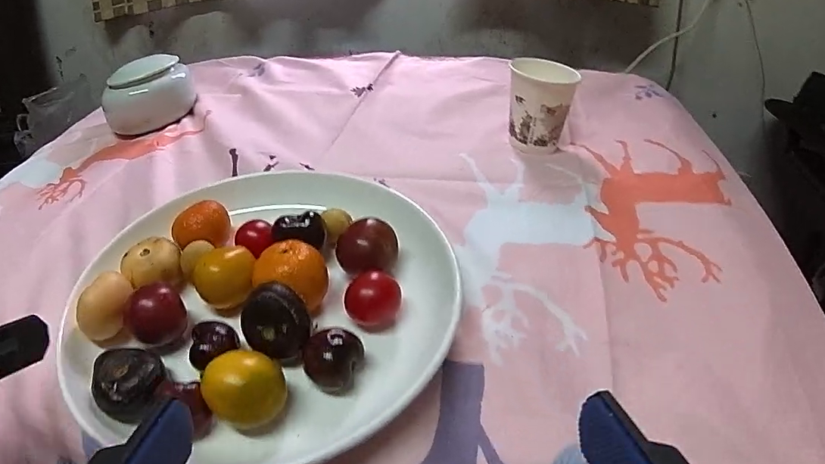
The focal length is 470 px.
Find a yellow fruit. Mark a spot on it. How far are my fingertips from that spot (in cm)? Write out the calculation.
Where the fingertips would meet: pixel (392, 393), depth ≈ 12.9 cm
Yellow fruit: pixel (244, 390), depth ≈ 20.6 cm
Forward = object depth - fingertip depth = 20.6 - 12.9 = 7.7 cm
Right of the fingertips ≈ -6.9 cm
Down from the fingertips ≈ 2.2 cm
Straight-line distance = √(forward² + right² + down²) = √(7.7² + (-6.9)² + 2.2²) = 10.6 cm
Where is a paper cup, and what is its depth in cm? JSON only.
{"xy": [543, 86], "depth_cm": 38.8}
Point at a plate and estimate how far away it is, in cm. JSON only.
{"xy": [316, 428], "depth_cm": 22.1}
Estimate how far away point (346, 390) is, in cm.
23.9
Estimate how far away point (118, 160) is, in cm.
49.0
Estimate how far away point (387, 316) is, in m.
0.264
